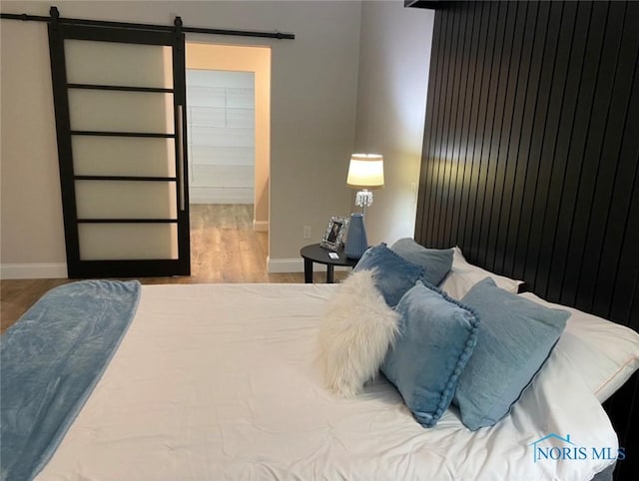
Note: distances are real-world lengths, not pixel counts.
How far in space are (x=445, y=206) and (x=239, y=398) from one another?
1585 millimetres

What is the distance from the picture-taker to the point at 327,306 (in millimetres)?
1819

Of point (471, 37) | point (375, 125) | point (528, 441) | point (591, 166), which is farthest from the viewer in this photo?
point (375, 125)

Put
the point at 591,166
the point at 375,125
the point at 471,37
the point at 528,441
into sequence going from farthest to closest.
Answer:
the point at 375,125 > the point at 471,37 > the point at 591,166 > the point at 528,441

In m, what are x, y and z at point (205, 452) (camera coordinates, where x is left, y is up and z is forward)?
(0.29, -0.53, 1.17)

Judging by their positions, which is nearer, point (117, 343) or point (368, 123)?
point (117, 343)

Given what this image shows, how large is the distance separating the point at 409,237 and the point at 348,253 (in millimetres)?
422

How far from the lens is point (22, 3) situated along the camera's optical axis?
3635 millimetres

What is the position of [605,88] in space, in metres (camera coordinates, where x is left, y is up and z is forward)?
(-0.90, 0.48, 1.46)

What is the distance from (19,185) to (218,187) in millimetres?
4249

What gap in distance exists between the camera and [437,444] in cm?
125

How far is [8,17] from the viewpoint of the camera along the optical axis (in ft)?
11.9

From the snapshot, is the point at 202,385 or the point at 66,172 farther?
the point at 66,172

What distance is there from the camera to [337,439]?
1.24 m

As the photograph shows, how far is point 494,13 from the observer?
2066mm

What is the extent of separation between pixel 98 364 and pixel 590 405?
150 cm

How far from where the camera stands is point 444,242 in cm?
251

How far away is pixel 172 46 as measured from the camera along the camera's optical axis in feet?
12.7

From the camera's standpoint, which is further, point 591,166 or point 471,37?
point 471,37

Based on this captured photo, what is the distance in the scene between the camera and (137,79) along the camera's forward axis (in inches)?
155

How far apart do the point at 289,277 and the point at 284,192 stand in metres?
0.83

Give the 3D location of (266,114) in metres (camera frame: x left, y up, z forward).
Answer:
(0.68, 1.60, 5.87)

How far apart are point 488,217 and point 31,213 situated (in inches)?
150
